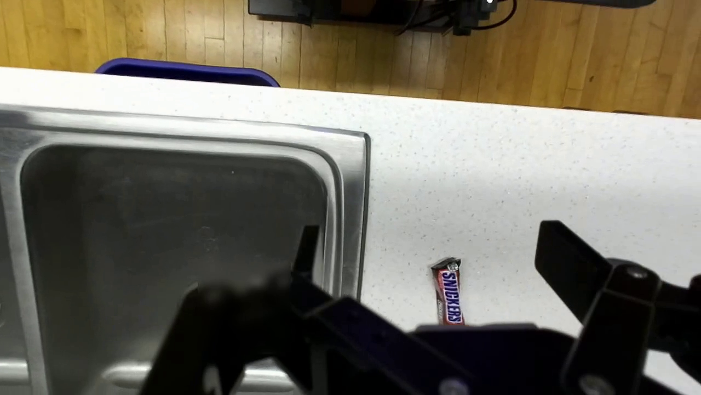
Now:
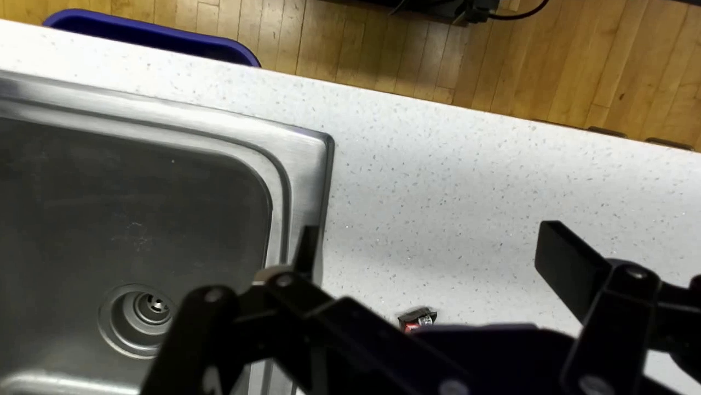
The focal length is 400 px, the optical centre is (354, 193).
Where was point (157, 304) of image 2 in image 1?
hidden
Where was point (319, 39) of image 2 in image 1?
[317, 58]
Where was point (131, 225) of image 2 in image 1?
[201, 229]
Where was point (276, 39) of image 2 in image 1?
[278, 62]
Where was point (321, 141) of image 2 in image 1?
[361, 138]
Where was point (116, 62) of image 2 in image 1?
[205, 97]
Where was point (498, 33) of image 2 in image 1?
[475, 35]
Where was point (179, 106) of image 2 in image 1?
[254, 124]
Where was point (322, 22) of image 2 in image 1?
[318, 43]
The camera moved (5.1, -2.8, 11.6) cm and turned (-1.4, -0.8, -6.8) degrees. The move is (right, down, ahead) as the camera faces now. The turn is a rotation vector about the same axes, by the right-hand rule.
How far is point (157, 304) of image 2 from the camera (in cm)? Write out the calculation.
Same point in image 1: hidden, so can't triangulate
Estimated depth ≈ 58.0 cm
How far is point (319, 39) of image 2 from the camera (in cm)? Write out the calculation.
Same point in image 1: (317, 58)
Lens distortion: small
Without the rotation = (317, 58) rotated by (1.4, 0.8, 6.8) degrees = (339, 44)
Parallax in x = 339 − 319 = 20 px
Pixels from centre = 339 − 354 = -15 px
Depth = (focal length × move right − pixels from centre × move ahead) ÷ parallax = (400 × 5.1 − (-15) × 11.6) ÷ 20 = (2040 − (-174)) ÷ 20 = 2214 ÷ 20 = 110.7 cm
